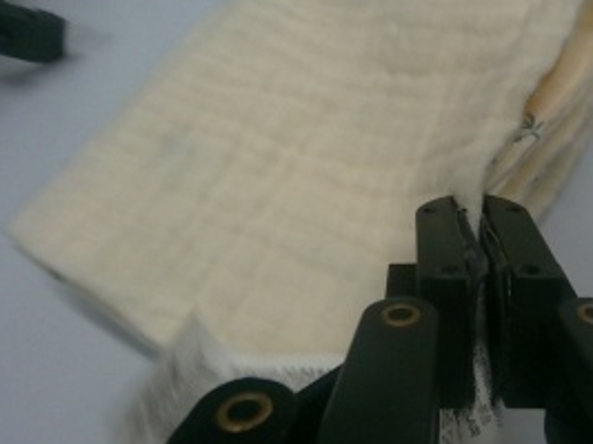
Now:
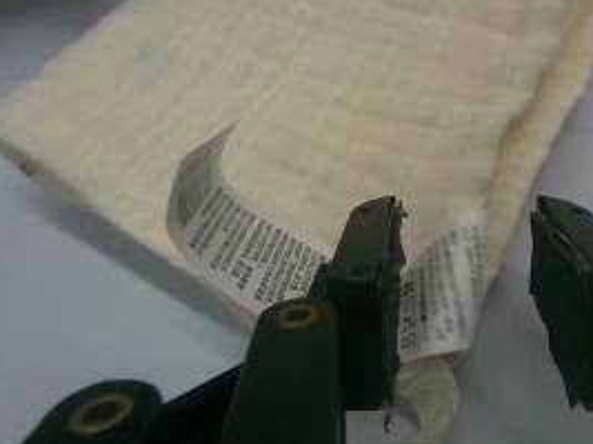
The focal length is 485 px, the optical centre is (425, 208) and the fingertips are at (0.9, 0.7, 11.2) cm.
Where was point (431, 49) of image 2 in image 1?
[434, 112]
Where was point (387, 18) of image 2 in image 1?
[391, 88]
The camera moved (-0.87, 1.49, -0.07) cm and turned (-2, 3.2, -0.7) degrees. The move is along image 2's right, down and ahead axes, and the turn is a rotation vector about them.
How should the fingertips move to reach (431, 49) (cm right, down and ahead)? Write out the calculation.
Match in image 1: (434, 112)
Lens distortion: small
Without the rotation = (434, 112) rotated by (2, -3.2, 0.7) degrees = (408, 94)
Disparity in y = 94 - 49 = 45 px
Pixels from centre = 94 - 208 = -114 px
Depth = (focal length × move down - pixels from centre × move ahead) / disparity = (485 × 1.49 - (-114) × (-0.07)) / 45 = (722.65 - 7.98) / 45 = 714.67 / 45 = 15.9 cm
Right of the camera = (x - centre x) × depth / focal length = (431 - 425) × 15.9 / 485 = 0.2 cm
Down from the camera = (y - centre y) × depth / focal length = (49 - 208) × 15.9 / 485 = -5.2 cm
From the fingertips = (right, down, depth) - fingertips = (0.2, -5.2, 15.9) - (0.9, 0.7, 11.2) = (-0.7, -5.9, 4.7) cm
Between the fingers? no
